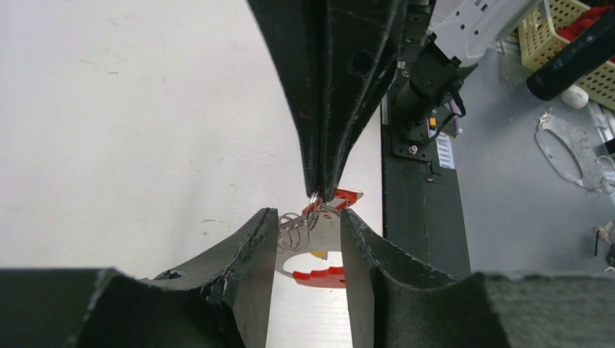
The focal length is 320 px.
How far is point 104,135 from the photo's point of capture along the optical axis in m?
0.41

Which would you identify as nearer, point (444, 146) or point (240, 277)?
point (240, 277)

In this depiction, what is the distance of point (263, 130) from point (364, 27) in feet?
1.25

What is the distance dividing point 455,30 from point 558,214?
1.224ft

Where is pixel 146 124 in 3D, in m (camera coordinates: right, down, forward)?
(-0.227, -0.072, 0.432)

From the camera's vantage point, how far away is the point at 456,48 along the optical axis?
42.6 cm

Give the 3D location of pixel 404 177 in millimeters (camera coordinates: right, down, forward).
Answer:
(145, 2, 493)

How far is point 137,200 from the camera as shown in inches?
15.15

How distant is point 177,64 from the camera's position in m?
0.49

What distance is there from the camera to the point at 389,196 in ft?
1.55

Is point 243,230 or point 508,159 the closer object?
point 243,230

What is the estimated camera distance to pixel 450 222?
1.566ft

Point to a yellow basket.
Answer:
(558, 29)

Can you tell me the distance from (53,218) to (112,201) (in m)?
0.06

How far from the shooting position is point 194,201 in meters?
0.40

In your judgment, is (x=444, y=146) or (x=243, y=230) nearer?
(x=243, y=230)

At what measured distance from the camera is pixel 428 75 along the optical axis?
46.5 centimetres

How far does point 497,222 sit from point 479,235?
4.9 cm
